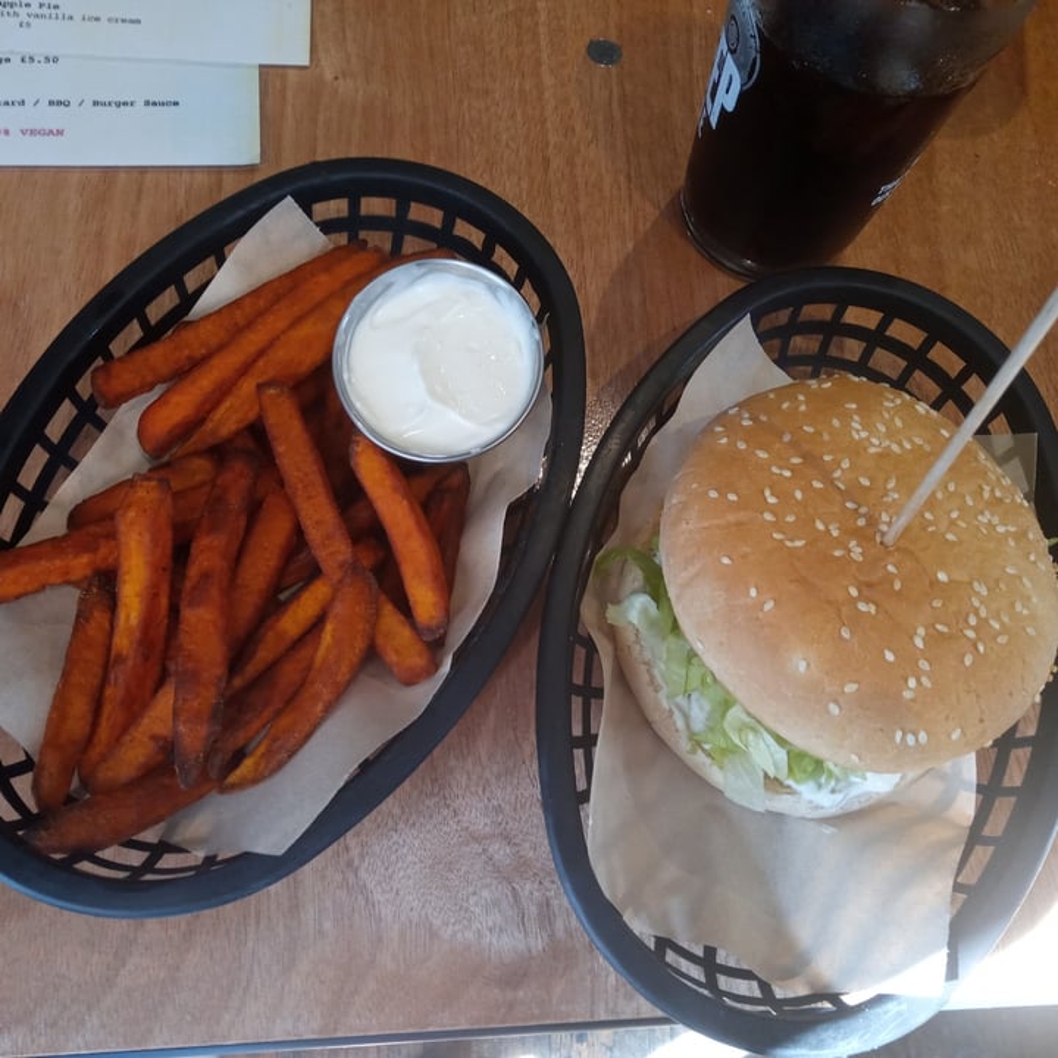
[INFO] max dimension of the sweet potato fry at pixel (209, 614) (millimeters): 86
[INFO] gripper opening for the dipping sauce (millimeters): 59
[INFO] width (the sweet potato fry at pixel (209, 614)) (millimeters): 12
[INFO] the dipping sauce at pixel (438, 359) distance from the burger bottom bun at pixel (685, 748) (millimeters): 131
